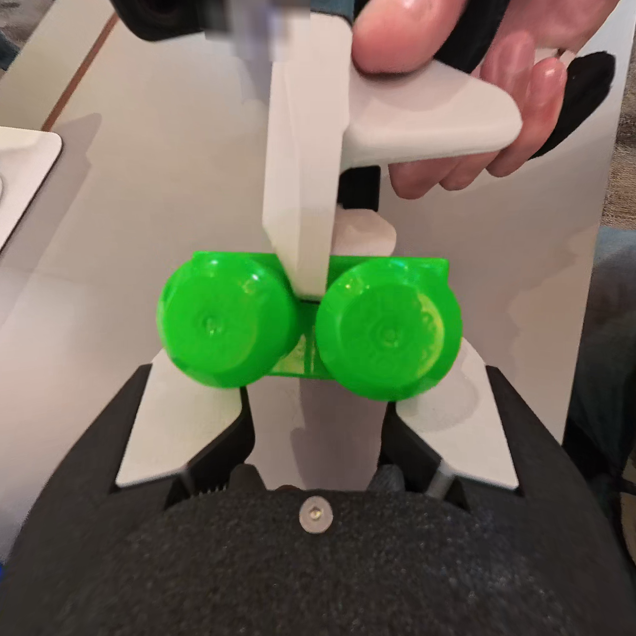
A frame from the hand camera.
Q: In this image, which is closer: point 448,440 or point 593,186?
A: point 448,440
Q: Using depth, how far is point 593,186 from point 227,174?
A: about 28.6 cm
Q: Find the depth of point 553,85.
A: about 9.8 cm
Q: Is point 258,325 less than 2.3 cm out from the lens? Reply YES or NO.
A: NO
